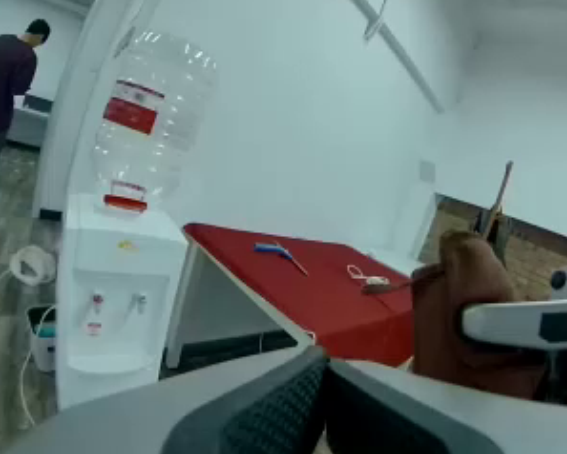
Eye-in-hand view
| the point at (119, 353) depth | 75 centimeters |
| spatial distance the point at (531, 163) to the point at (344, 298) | 206 centimeters |
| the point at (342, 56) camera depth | 140 centimeters |
